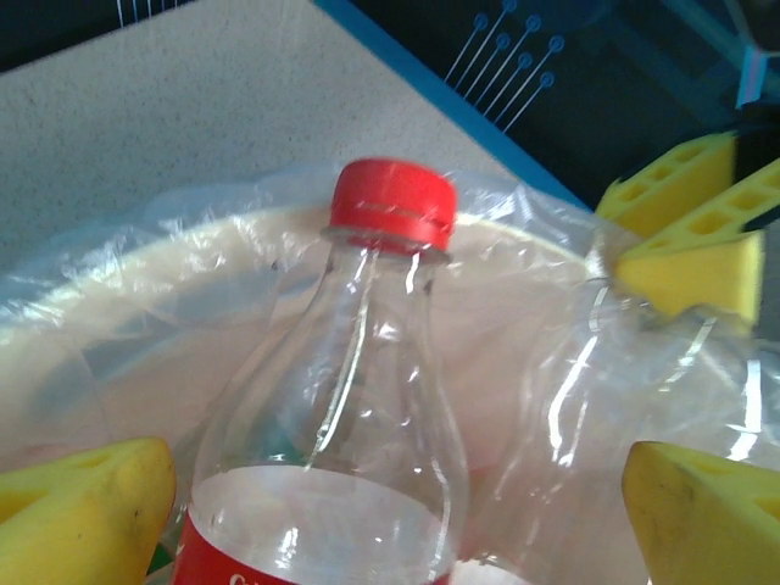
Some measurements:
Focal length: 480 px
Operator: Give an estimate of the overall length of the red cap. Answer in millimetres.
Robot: 29 millimeters
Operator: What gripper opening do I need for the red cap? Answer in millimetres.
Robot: 17 millimeters
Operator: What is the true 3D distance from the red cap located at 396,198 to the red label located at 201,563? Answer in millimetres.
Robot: 81 millimeters
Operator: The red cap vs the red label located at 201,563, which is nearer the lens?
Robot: the red label
